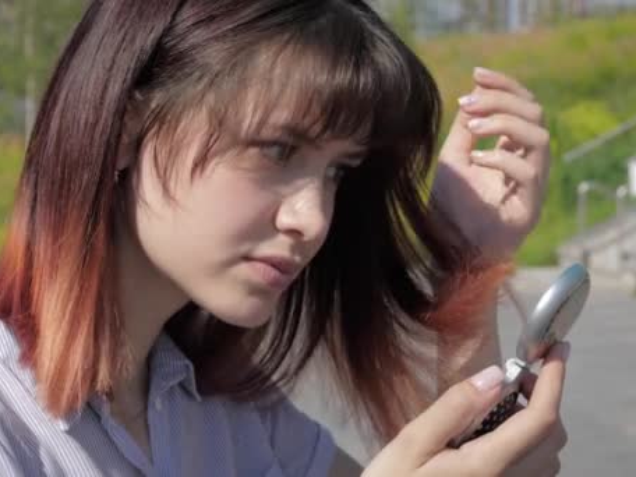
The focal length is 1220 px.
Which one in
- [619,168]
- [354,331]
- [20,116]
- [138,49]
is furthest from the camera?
[20,116]

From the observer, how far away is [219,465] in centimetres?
161

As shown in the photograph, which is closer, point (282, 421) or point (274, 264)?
point (274, 264)

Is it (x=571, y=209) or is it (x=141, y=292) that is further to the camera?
(x=571, y=209)

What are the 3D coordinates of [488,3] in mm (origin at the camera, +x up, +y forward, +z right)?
(3749, 19548, 2725)

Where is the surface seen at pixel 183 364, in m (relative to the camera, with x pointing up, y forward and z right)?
(-0.17, 1.60, -0.18)

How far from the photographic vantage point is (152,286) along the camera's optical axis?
147 centimetres

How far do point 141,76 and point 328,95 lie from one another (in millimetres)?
204

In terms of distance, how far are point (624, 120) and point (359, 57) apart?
45.4 ft

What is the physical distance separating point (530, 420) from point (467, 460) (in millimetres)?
84

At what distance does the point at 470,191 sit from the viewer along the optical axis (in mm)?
1718

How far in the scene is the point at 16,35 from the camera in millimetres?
18324

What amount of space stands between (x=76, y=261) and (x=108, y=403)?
0.61 feet

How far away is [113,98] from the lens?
1.30 metres

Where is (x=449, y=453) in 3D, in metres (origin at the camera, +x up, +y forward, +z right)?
(-0.24, 1.34, 0.14)

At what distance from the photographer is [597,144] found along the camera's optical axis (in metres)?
12.2

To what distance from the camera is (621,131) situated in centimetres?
1215

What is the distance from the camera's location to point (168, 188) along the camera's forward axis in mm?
1349

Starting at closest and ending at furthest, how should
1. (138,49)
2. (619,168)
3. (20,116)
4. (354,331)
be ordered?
(138,49)
(354,331)
(619,168)
(20,116)

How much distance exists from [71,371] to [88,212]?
0.17m

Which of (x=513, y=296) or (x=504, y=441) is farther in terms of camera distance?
(x=513, y=296)

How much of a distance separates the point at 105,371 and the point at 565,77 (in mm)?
15259

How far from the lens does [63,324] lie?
1306 mm
